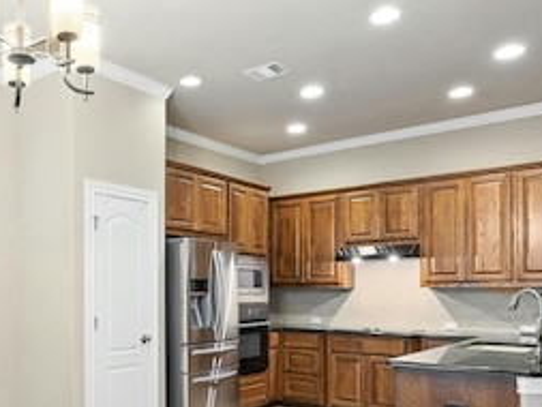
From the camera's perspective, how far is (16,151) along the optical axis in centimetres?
450

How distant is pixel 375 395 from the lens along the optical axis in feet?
19.9

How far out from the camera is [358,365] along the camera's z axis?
20.4 ft

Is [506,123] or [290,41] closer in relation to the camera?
[290,41]

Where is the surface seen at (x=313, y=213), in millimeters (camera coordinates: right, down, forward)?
(424, 156, 7067)

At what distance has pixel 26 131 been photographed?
449cm

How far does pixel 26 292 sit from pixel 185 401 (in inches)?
66.0

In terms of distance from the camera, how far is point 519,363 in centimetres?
368

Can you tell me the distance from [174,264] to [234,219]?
1416 millimetres

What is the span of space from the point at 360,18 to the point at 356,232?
9.89ft

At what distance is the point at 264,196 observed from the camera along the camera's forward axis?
23.0 feet

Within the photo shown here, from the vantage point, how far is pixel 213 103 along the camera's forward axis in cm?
568

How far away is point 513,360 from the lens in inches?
150

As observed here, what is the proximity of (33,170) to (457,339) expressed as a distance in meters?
4.38

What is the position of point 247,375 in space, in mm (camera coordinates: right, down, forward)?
(-263, 1857, 6075)

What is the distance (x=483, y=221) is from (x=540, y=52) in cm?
169

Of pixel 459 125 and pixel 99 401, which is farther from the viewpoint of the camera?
pixel 459 125

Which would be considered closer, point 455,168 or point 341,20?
point 341,20

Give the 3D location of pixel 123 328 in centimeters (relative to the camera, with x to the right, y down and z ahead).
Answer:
(-119, 101, 443)

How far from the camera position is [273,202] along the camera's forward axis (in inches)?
288

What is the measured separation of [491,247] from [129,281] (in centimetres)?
349
